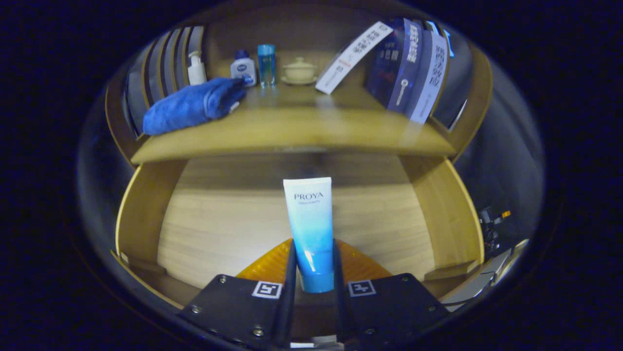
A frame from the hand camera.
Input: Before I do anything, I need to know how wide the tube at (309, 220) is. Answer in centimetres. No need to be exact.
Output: 3 centimetres.
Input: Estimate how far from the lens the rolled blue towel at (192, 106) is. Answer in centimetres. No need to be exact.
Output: 14 centimetres.
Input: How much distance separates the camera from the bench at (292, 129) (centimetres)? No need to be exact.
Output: 17 centimetres.
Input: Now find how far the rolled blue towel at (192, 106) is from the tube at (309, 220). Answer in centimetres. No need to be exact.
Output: 22 centimetres.
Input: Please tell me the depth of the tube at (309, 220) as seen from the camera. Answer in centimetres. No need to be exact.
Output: 12 centimetres.
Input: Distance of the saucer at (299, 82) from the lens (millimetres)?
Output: 280 millimetres.
